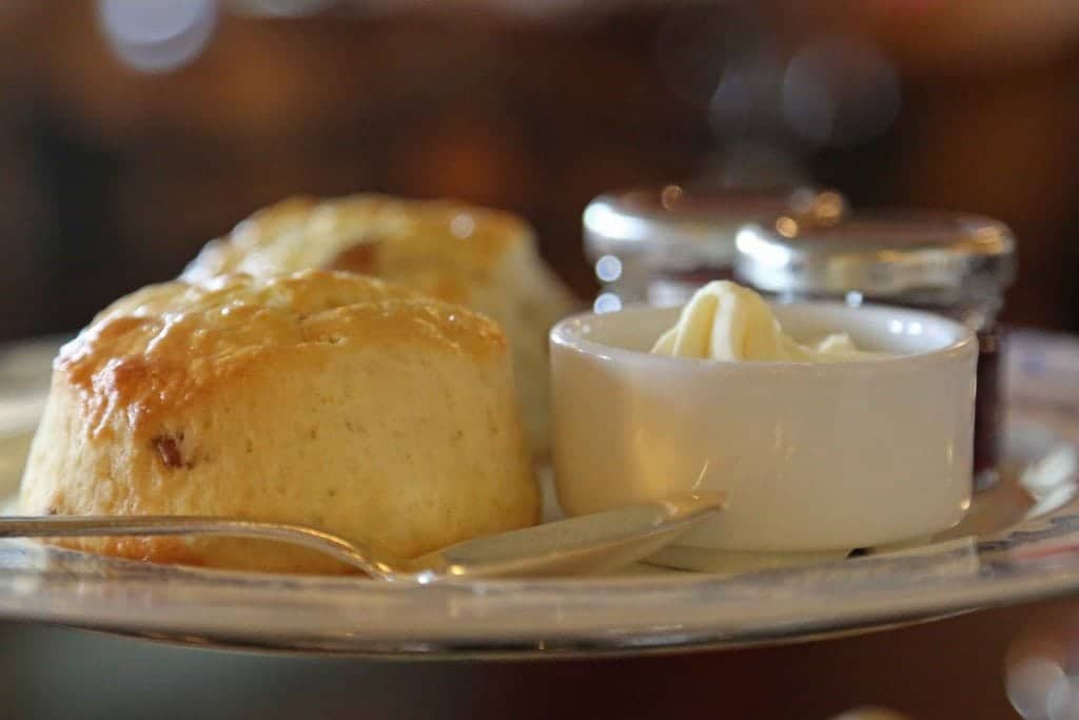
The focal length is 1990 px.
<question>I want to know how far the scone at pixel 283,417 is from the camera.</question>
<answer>10.5 inches.</answer>
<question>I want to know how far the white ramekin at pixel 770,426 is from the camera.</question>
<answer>10.8 inches.</answer>
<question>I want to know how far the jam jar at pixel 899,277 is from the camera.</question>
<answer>13.1 inches.</answer>
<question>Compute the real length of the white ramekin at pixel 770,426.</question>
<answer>2.3 inches.</answer>
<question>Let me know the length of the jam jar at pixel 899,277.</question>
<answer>1.8 inches.</answer>
